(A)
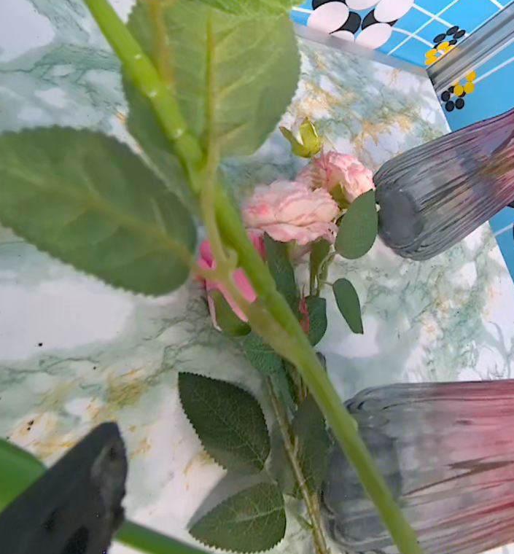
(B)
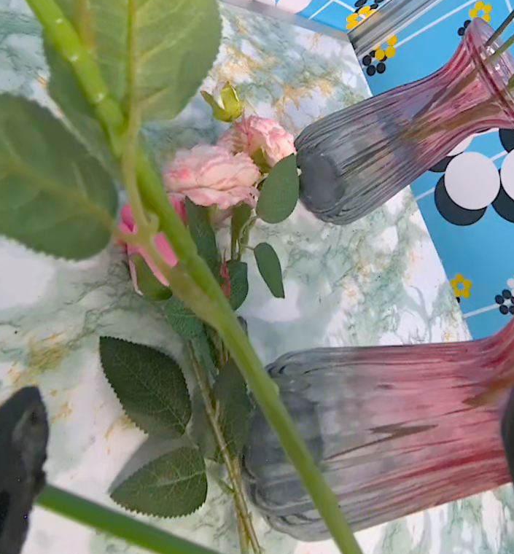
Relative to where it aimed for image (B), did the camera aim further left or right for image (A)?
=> left
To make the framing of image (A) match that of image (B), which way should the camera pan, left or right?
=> right
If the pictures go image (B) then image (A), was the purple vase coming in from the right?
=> no
